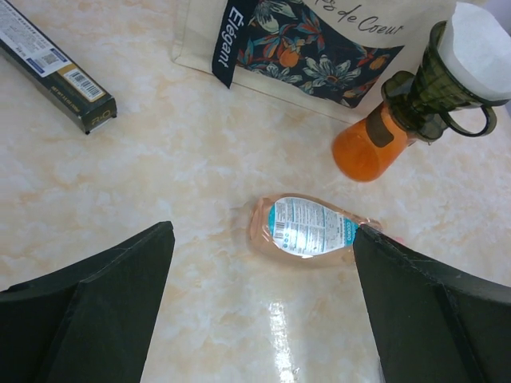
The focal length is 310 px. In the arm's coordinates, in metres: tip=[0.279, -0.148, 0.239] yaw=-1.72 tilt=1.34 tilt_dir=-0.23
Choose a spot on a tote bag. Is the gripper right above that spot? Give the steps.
Tote bag: pixel (319, 41)
Spot straight below the gripper: (195, 295)
Error right in the picture ≈ 0.106 m
Error up in the picture ≈ 0.286 m
Picture right, in the arm's axes = (cos(yaw), sin(yaw)) = (cos(-1.72), sin(-1.72)) = (-0.149, -0.989)
Picture up, in the arm's axes = (-sin(yaw), cos(yaw)) = (0.989, -0.149)
Move = error right × picture right + error up × picture up = 0.106 × (-0.149, -0.989) + 0.286 × (0.989, -0.149) = (0.267, -0.147) m
Target = tip + move = (0.279, -0.148) + (0.267, -0.147) = (0.546, -0.295) m
Length of the move = √(0.267² + (-0.147)²) = 0.305 m
Lined up (within 0.02 m)? 0.305 ≥ 0.02, so no
